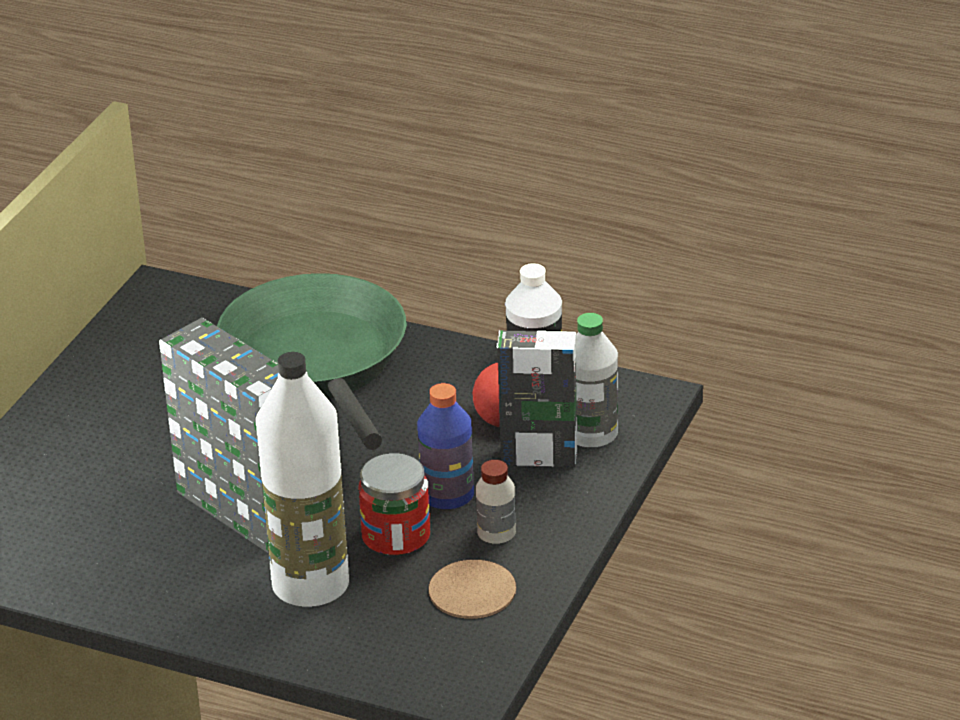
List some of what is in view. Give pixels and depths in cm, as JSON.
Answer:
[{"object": "pan", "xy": [324, 330], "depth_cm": 365.3}]

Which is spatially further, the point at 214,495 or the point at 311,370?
the point at 311,370

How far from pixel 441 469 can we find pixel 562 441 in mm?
162

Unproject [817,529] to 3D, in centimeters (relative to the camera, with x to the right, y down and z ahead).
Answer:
(56.7, 28.5, 478.0)

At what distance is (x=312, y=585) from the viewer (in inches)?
125.91

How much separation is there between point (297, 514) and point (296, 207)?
2567 mm

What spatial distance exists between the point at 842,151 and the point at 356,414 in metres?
2.566

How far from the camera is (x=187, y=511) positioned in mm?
3364

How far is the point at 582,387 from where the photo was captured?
11.124ft

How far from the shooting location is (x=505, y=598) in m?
3.210

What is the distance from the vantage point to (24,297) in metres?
3.521

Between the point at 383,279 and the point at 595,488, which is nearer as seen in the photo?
the point at 595,488

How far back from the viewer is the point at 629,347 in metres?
5.228

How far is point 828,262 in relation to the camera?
213.98 inches

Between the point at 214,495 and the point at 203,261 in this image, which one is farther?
the point at 203,261

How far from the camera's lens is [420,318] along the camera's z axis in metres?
5.326

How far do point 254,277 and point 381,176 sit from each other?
0.425 metres

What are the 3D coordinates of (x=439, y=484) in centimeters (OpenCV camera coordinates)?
(-4.7, 14.6, 333.1)
